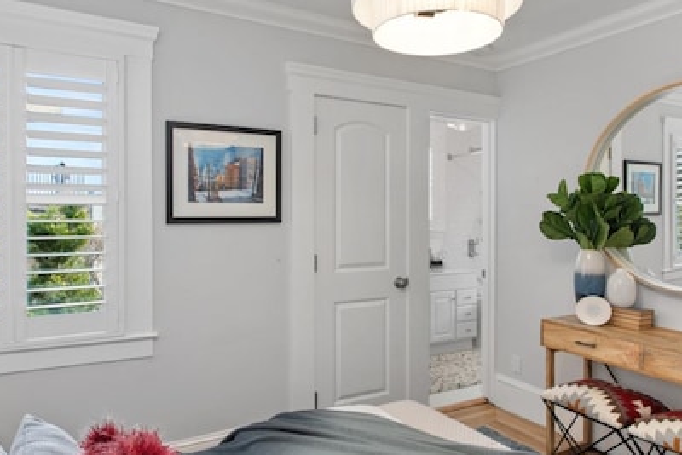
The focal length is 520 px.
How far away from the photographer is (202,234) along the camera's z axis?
2.79 m

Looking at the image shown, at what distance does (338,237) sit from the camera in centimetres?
322

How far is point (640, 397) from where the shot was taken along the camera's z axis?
261 cm

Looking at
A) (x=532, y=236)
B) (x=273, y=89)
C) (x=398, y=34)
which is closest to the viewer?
(x=398, y=34)

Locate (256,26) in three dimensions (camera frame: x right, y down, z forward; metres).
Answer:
(-0.48, -1.13, 2.92)

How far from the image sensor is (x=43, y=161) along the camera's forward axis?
237 cm

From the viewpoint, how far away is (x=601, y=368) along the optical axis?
3128 millimetres

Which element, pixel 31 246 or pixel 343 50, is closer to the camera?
pixel 31 246

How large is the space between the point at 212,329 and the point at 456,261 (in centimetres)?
320

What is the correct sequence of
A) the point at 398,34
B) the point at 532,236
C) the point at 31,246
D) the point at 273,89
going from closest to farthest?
the point at 398,34 < the point at 31,246 < the point at 273,89 < the point at 532,236

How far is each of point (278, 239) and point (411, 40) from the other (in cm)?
158

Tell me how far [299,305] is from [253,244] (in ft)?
1.52

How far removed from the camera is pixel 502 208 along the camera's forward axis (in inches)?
150

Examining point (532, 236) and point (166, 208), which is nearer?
point (166, 208)

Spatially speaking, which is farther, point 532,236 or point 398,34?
point 532,236

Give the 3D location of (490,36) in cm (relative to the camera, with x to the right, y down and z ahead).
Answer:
(48, -62, 168)

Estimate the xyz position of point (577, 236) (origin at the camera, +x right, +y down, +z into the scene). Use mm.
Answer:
(1326, 48, 2941)

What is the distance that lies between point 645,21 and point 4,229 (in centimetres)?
342

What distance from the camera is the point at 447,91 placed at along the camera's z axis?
357 centimetres

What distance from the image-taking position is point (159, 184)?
2659mm

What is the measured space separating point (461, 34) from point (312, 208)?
1.60 metres

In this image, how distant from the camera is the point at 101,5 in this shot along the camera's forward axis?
2.51m

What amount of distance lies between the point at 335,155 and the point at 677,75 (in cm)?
189
